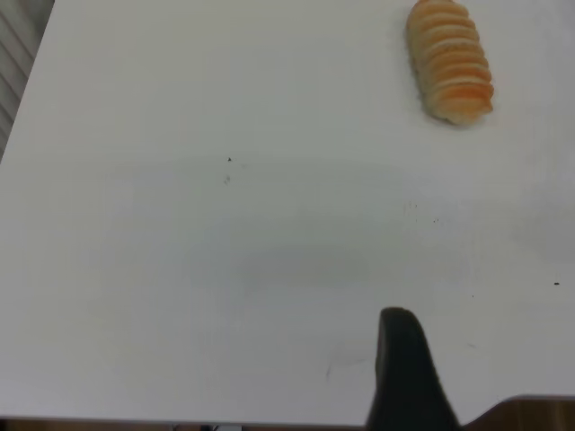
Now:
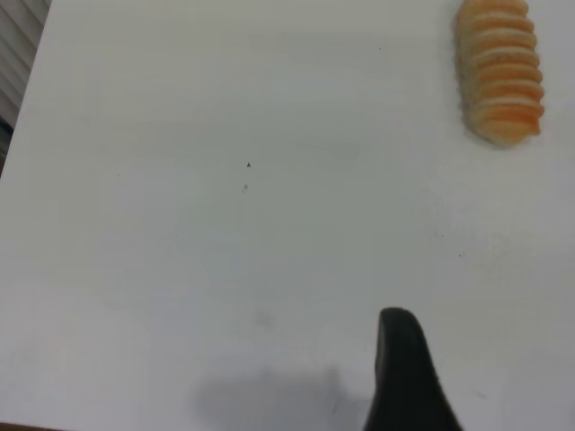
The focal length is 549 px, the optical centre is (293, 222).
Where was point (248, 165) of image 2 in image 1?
[229, 160]
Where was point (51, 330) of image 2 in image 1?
[39, 321]
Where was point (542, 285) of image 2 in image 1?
[514, 242]
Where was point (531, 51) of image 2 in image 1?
[475, 42]
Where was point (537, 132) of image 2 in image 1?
[490, 109]
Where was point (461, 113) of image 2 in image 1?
[420, 103]
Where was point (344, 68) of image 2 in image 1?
[311, 74]
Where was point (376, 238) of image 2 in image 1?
[354, 213]
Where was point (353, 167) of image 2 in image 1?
[327, 154]
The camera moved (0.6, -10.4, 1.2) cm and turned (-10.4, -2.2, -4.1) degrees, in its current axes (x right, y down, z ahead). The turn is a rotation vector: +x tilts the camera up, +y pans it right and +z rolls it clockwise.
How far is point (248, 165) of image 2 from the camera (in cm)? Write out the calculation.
Match in image 1: (229, 160)
Lens distortion: small
Corrected for the turn = (229, 160) rotated by (10.4, 2.2, 4.1) degrees = (257, 52)
Disparity in y = 52 - 165 = -113 px
Pixels from centre = 52 - 222 = -170 px
Depth = (focal length * move down - pixels from centre * move ahead) / disparity = (549 * (-10.4) - (-170) * 1.2) / (-113) = (-5709.6 - (-204)) / (-113) = -5505.6 / (-113) = 48.7 cm
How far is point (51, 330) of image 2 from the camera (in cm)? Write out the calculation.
Match in image 1: (39, 321)
Lens distortion: small
Corrected for the turn = (39, 321) rotated by (10.4, 2.2, 4.1) degrees = (65, 203)
Disparity in y = 203 - 330 = -127 px
Pixels from centre = 203 - 222 = -19 px
Depth = (focal length * move down - pixels from centre * move ahead) / disparity = (549 * (-10.4) - (-19) * 1.2) / (-127) = (-5709.6 - (-22.8)) / (-127) = -5686.8 / (-127) = 44.8 cm
